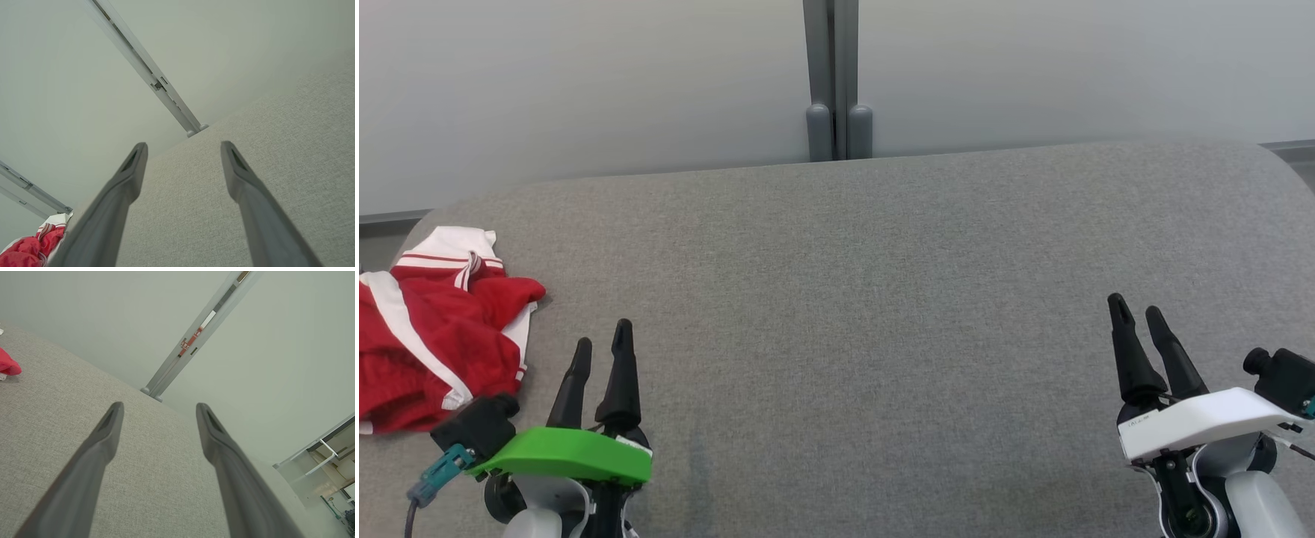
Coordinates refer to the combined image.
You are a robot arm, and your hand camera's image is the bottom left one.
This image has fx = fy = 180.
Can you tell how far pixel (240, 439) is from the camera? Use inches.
40.2 inches

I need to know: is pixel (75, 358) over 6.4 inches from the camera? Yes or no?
yes

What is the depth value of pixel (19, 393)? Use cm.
21.1 centimetres

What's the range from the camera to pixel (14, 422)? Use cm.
18.4 centimetres

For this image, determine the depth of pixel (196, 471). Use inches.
13.5 inches

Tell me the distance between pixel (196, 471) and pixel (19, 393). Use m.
0.309 metres

